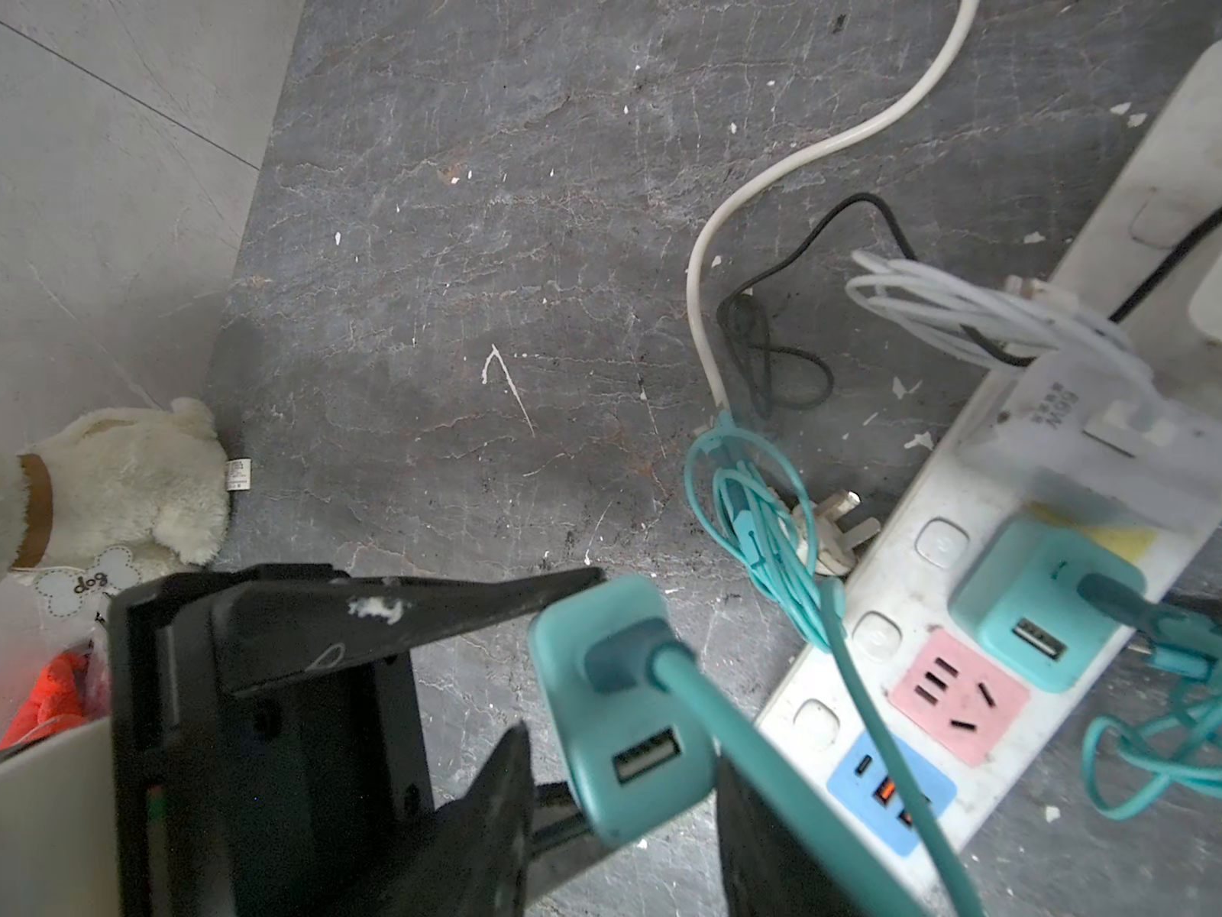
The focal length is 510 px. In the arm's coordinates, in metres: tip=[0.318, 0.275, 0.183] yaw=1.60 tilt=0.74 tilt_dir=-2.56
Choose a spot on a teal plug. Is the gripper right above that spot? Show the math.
Teal plug: pixel (1019, 609)
Where the gripper would land: (632, 752)
Gap right in the image ≈ 0.079 m
Gap up in the image ≈ 0.020 m
Image right, in the arm's axes = (cos(yaw), sin(yaw)) = (cos(1.60), sin(1.60)) = (-0.029, 1.000)
Image up, in the arm's axes = (-sin(yaw), cos(yaw)) = (-1.000, -0.029)
Move = gap right * image right + gap up * image up = 0.079 * (-0.029, 1.000) + 0.020 * (-1.000, -0.029) = (-0.022, 0.078) m
Goal = tip + move = (0.318, 0.275) + (-0.022, 0.078) = (0.296, 0.353) m
Distance to move = sqrt((-0.022)^2 + 0.078^2) = 0.081 m
Lined up (within 0.02 m)? 0.081 >= 0.02, so no
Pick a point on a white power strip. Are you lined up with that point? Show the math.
White power strip: pixel (908, 584)
Where the gripper would land: (632, 752)
Gap right in the image ≈ 0.053 m
Gap up in the image ≈ 0.022 m
Image right, in the arm's axes = (cos(yaw), sin(yaw)) = (cos(1.60), sin(1.60)) = (-0.029, 1.000)
Image up, in the arm's axes = (-sin(yaw), cos(yaw)) = (-1.000, -0.029)
Move = gap right * image right + gap up * image up = 0.053 * (-0.029, 1.000) + 0.022 * (-1.000, -0.029) = (-0.024, 0.052) m
Goal = tip + move = (0.318, 0.275) + (-0.024, 0.052) = (0.294, 0.327) m
Distance to move = sqrt((-0.024)^2 + 0.052^2) = 0.057 m
Lined up (within 0.02 m)? 0.057 >= 0.02, so no
